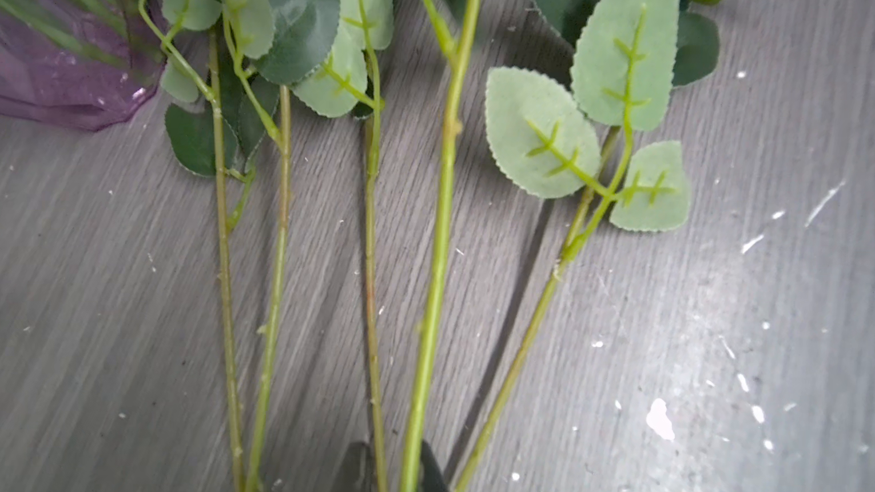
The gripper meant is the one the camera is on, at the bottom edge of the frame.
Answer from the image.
1. How far should the hand move laterally to line up with the green stem at column 563, row 261 (centimeters)? Count right as positive.
+6.5
2. How far ahead of your fingertips is the green stem at column 563, row 261, counting only the way the gripper faces (centimeters)?
5.8
3. Vertically, in the gripper's view, how far is the green stem at column 563, row 261 from the jaws' center line (centimeters)? Use signs: + is down.
-2.2
